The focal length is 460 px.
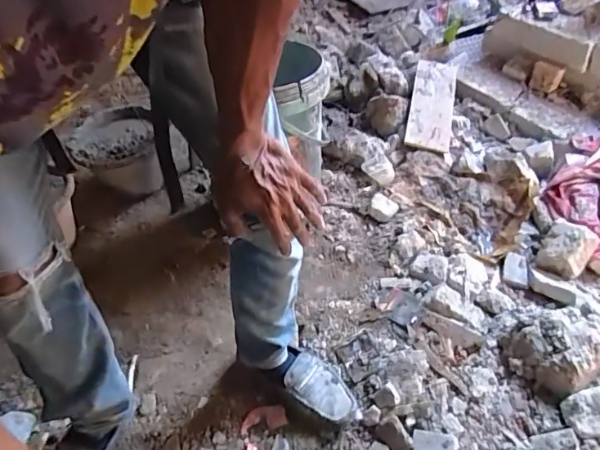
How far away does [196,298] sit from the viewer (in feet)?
3.494

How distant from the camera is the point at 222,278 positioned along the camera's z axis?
3.598 feet

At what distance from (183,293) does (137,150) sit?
1.343ft

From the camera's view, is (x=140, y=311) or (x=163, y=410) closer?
(x=163, y=410)

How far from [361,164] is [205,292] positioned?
1.877 ft

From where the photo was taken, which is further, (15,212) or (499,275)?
(499,275)

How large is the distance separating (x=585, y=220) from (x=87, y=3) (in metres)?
1.194

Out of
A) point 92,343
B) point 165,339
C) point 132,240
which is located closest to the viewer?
point 92,343

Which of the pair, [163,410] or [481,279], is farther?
[481,279]

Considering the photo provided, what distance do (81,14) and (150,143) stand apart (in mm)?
1093

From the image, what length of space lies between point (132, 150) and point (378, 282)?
0.713 metres

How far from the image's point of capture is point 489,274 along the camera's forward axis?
105.1 cm

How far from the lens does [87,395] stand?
28.02 inches

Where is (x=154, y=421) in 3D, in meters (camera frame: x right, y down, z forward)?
(-0.280, 0.381, 0.872)

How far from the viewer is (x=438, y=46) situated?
1724mm

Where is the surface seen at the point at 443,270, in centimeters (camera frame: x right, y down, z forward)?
(33.2, 10.8, 103.6)

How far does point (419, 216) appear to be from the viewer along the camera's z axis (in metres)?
1.196

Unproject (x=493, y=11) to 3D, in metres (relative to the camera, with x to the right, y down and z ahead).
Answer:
(0.750, -0.814, 1.820)

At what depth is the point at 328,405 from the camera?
32.66 inches

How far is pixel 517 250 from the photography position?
3.567 feet

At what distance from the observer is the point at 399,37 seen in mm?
1879

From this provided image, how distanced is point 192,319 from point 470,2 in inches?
65.93

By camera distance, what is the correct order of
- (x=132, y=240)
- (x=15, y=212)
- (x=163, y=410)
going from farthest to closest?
(x=132, y=240) → (x=163, y=410) → (x=15, y=212)
